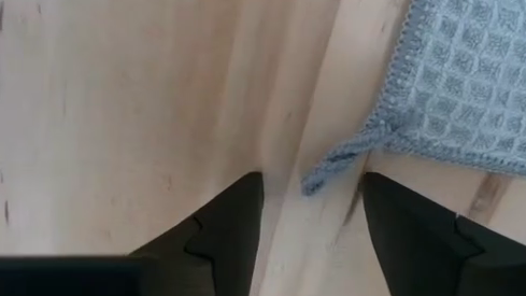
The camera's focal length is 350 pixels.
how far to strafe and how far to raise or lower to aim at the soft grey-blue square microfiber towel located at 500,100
Move the gripper 5.2 cm to the right and 3.0 cm up.
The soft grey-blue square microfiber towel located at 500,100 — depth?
9.8 cm, roughly.
